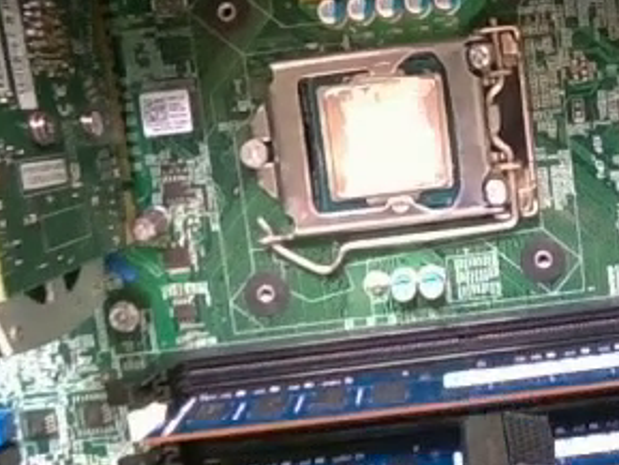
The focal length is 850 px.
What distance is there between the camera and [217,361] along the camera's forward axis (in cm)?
23.2

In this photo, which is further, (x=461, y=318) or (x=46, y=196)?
(x=461, y=318)

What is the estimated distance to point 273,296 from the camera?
23.3 centimetres

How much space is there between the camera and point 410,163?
0.715 feet

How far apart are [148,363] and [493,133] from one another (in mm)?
112

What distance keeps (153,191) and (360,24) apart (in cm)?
7.1

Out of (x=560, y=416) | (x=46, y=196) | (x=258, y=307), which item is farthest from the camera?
(x=258, y=307)

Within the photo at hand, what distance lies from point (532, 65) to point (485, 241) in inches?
1.90

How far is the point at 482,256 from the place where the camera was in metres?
0.224

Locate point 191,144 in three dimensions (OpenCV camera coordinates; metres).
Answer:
(-0.030, -0.024, 0.230)

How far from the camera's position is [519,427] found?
154mm

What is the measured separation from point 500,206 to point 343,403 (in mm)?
64

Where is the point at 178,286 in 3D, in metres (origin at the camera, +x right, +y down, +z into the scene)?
(-0.034, 0.014, 0.237)

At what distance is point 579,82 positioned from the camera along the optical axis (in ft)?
0.701

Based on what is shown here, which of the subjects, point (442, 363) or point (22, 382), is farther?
point (22, 382)

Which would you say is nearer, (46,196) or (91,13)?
(46,196)

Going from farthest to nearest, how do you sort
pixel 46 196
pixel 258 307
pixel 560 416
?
pixel 258 307
pixel 560 416
pixel 46 196

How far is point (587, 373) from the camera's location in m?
0.204

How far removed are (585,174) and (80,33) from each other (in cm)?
13.1

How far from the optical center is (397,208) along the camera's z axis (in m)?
0.221

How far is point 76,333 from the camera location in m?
0.242

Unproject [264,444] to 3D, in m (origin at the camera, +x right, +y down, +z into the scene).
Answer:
(-0.011, 0.055, 0.227)

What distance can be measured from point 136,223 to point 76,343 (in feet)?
0.137
